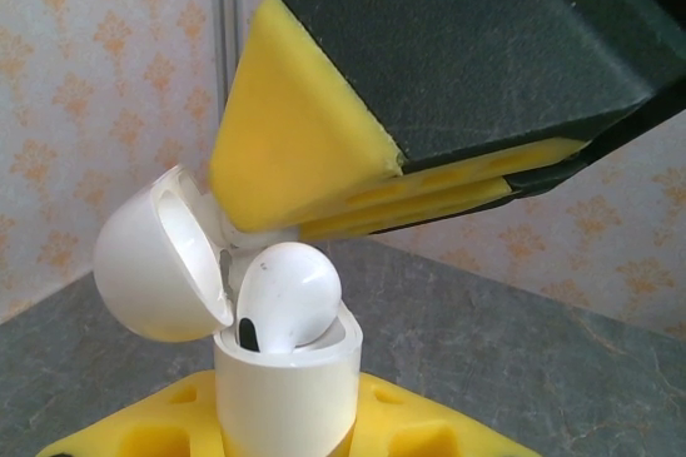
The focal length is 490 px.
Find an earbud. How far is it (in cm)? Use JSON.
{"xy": [289, 294], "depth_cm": 7.3}
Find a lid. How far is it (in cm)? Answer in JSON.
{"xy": [158, 247], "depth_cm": 7.5}
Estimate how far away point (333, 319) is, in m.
0.08
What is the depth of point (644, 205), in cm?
56.1
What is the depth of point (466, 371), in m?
0.51
